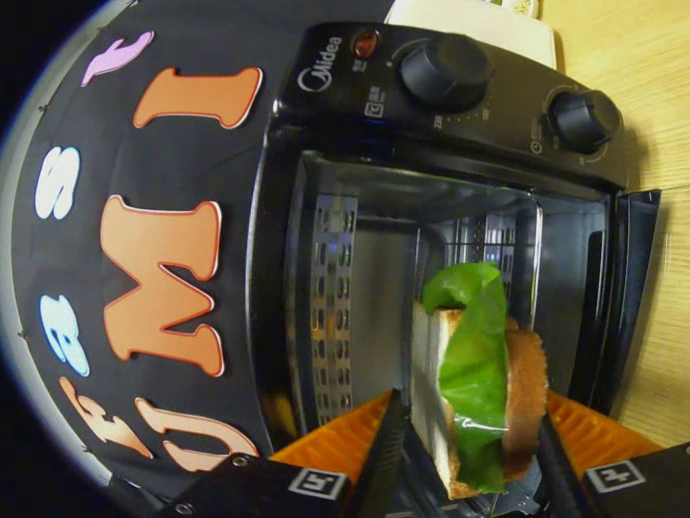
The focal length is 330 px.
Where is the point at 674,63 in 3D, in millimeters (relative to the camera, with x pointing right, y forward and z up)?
(175, 80, 144)

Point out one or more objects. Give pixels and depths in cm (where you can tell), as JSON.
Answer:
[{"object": "black cloth wall", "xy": [79, 288]}, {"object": "black toaster oven", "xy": [447, 118], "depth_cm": 10.4}]

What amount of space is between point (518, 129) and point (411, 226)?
0.735 feet

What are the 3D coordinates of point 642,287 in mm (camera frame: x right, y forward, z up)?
(141, 109, -17)

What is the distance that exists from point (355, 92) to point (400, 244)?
24.6cm

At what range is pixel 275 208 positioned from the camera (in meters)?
0.11

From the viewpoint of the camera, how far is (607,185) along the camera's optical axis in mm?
118

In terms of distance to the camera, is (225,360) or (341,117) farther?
(225,360)

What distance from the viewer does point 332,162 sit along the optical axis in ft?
0.37

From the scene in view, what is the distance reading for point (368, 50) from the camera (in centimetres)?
10.2

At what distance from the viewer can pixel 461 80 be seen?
0.295ft

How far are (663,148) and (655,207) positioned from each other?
0.05m

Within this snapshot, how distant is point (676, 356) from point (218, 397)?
73.1 cm

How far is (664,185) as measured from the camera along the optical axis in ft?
0.35

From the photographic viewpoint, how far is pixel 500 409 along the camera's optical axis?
9.2 centimetres

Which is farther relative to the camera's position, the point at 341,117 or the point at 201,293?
the point at 201,293

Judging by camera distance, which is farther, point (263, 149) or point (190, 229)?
point (190, 229)

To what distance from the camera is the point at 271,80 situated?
1.866 ft
